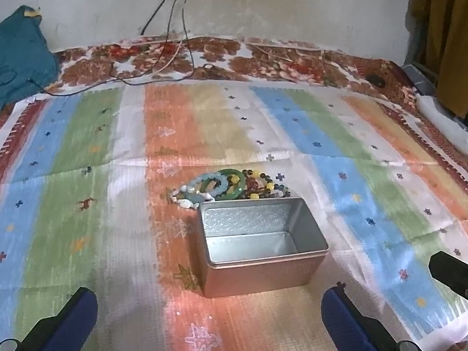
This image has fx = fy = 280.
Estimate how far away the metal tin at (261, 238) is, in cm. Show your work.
True size ≈ 11.3 cm
Opposite edges: (258, 199), (266, 290)
Size in the image = √((266 − 258)² + (290 − 199)²) = 91 px
Distance from the camera = focal length × true size ÷ size in the image = 280 × 11.3 ÷ 91 = 34.8 cm
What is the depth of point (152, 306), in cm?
28.8
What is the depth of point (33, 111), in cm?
61.2
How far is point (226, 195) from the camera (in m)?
0.422
